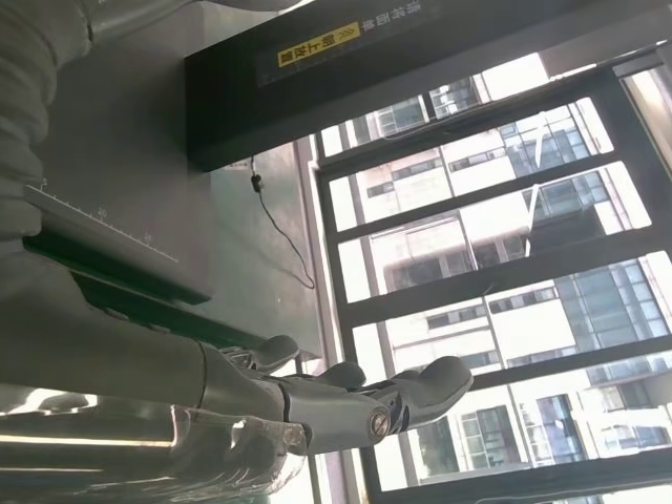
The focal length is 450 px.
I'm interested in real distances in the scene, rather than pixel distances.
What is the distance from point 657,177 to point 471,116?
144.3 cm

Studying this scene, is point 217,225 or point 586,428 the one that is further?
point 586,428

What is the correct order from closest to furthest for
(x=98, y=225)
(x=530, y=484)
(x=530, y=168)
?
1. (x=98, y=225)
2. (x=530, y=484)
3. (x=530, y=168)

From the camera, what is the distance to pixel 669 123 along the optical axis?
2.99m

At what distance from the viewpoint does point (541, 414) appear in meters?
2.66

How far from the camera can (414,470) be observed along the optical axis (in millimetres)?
2809

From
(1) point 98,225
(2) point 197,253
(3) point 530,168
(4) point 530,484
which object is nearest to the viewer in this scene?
(1) point 98,225

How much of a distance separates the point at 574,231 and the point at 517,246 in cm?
38.2

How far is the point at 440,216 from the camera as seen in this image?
3.48 m

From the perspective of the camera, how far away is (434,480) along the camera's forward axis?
9.008ft

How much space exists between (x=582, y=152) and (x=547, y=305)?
1.20 meters

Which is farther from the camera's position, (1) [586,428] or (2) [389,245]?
(2) [389,245]

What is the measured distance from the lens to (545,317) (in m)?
2.87

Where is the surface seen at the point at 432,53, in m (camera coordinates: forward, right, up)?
(0.408, 0.088, 0.180)

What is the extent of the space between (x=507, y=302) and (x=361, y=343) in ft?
3.44

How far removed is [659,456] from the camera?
2.32 metres

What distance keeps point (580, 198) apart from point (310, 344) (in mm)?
2950

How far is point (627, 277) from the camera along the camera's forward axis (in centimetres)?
274.7

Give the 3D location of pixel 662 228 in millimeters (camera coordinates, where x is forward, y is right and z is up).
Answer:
(2764, 2058, 149)

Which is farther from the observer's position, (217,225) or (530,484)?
(530,484)

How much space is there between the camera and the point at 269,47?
48.1 centimetres

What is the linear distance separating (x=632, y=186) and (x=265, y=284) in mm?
3169

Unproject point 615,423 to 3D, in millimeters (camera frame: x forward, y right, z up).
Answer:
(2491, 1596, -979)
